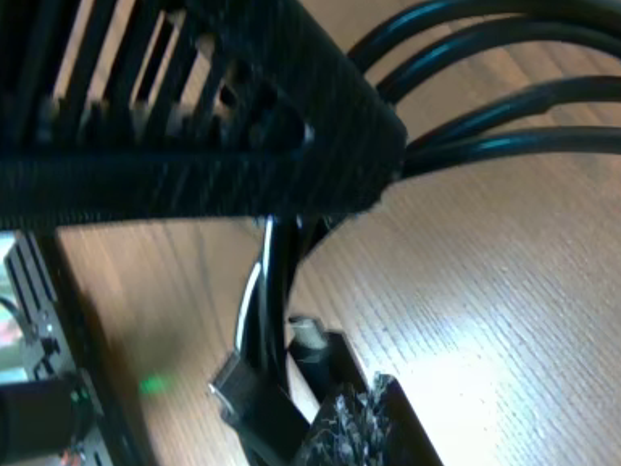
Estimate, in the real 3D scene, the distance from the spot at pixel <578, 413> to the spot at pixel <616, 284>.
I'd say 6.7 centimeters.
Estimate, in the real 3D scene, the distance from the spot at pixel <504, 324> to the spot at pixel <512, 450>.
I'd say 6.5 centimeters.
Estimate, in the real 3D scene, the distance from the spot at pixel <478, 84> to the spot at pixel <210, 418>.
I'd say 30.0 centimeters.
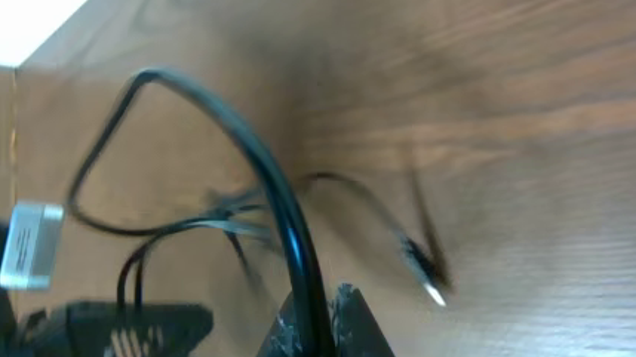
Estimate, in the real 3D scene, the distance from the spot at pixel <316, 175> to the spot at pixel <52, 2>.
I'd say 59.5 centimeters.
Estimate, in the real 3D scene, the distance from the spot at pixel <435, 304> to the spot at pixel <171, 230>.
I'd say 32.9 centimeters.
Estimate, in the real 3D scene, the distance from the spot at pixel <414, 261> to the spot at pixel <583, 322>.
I'd say 10.6 centimeters.
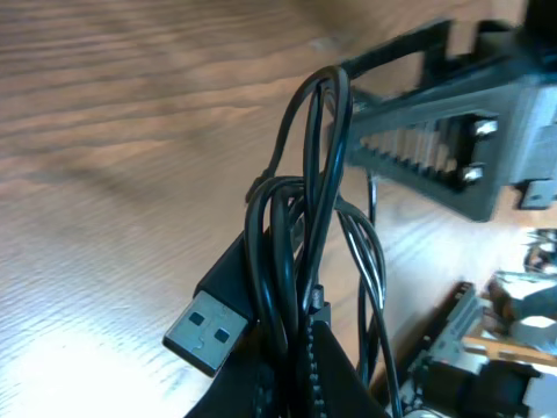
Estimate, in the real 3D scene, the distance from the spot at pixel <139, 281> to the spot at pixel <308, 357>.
I'd say 25.7 centimeters.
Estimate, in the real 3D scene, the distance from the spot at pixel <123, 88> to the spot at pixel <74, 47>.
I'd say 4.2 centimeters.
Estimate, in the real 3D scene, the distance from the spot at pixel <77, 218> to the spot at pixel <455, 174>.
I'd say 25.1 centimeters.
